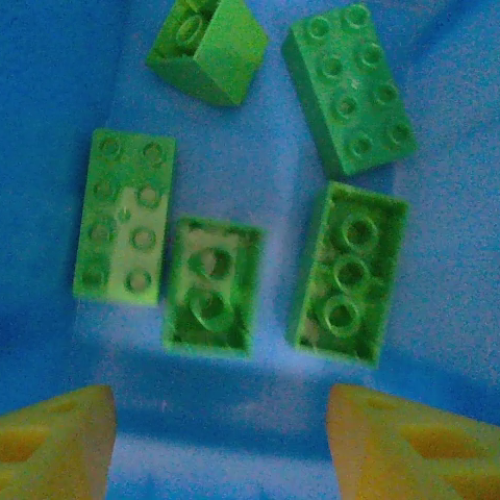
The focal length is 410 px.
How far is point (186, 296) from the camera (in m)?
0.151
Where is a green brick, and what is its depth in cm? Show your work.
Position in the image: (357, 120)
Endpoints: (302, 106), (390, 74)
Span in the image = sqrt((390 - 302)**2 + (106 - 74)**2) = 94 px
True span ~ 3.5 cm
Depth = focal length * true span / span in the image = 410 * 3.5 / 94 = 15.3 cm
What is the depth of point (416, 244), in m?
0.149
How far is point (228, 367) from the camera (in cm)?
17.1
